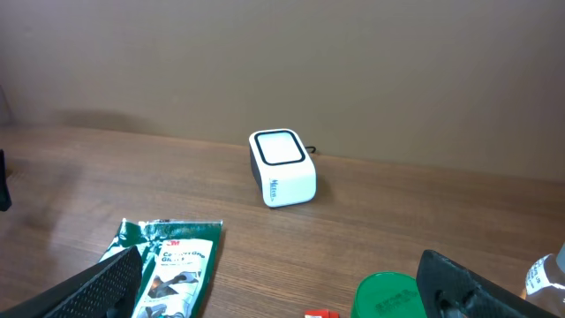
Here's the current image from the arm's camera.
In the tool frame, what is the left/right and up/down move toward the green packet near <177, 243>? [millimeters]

left 128 and down 171

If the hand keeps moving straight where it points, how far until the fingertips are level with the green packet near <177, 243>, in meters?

0.206

